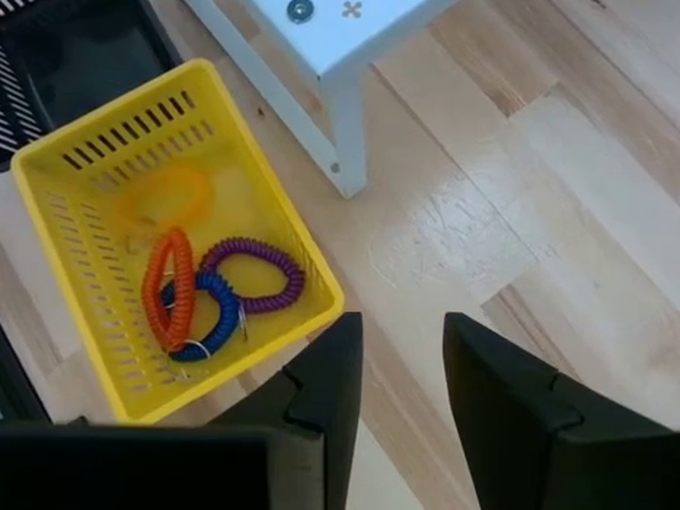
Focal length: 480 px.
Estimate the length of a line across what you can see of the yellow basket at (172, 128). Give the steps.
True size ≈ 11.3 cm
Edges: (66, 297), (277, 180)
Size in pixels = sqrt((277 - 66)^2 + (297 - 180)^2) = 241 px
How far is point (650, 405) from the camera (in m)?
0.25
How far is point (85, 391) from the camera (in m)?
0.27
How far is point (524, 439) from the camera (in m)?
0.07
